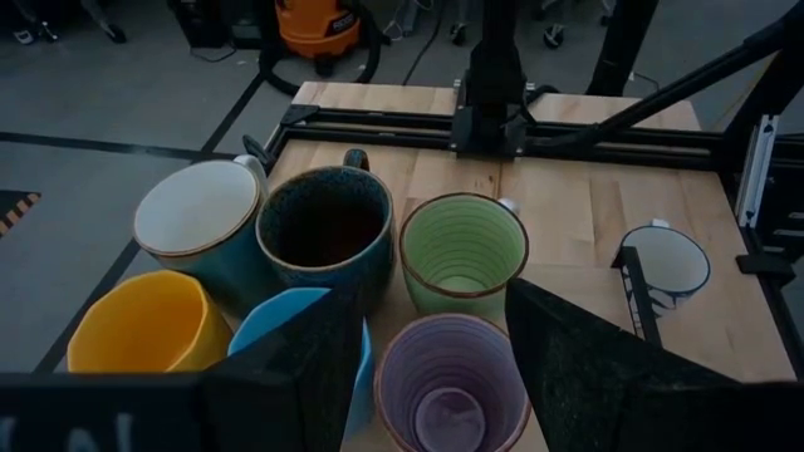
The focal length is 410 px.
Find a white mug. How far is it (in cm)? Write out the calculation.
Position in the image: (676, 269)
Edges: (649, 224), (688, 299)
Size in the image = sqrt((688 - 649)**2 + (299 - 224)**2) = 85 px
True size ~ 8.7 cm
Depth = focal length * true size / size in the image = 410 * 8.7 / 85 = 42.0 cm
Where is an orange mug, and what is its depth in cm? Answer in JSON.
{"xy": [155, 328], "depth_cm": 30.3}
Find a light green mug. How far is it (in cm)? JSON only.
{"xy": [465, 246], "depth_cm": 32.6}
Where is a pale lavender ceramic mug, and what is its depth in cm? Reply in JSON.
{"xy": [450, 396], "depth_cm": 28.6}
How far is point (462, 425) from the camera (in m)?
0.29
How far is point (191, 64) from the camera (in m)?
2.74
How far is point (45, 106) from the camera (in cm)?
252.8
